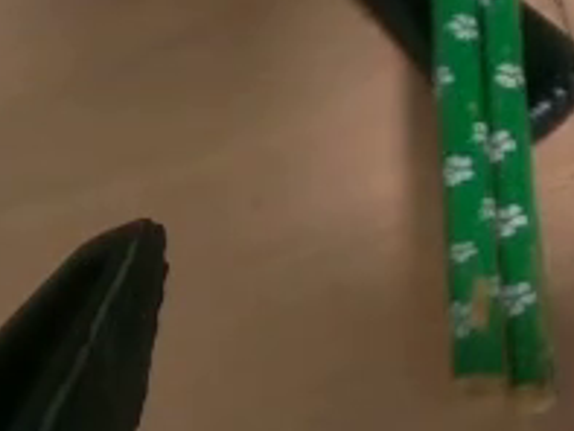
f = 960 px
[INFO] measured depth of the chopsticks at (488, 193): 15.4 centimeters
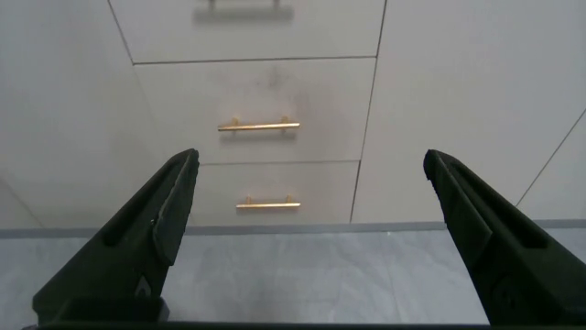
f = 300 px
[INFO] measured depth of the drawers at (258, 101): 53.4 centimeters
